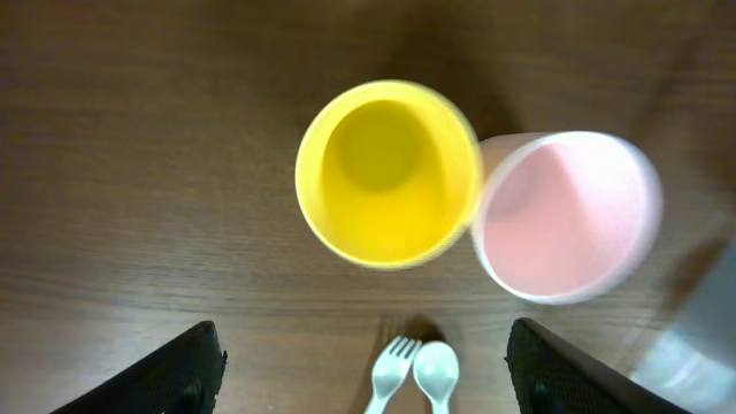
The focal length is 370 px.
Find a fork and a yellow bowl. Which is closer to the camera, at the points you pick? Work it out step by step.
Fork: at (392, 366), depth: about 27.6 cm
Yellow bowl: at (389, 167), depth: about 23.8 cm
Compare the depths: 23.8 < 27.6
Closer to the camera: yellow bowl
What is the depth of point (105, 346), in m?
0.28
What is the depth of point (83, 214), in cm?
24.8
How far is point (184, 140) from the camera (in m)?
0.23
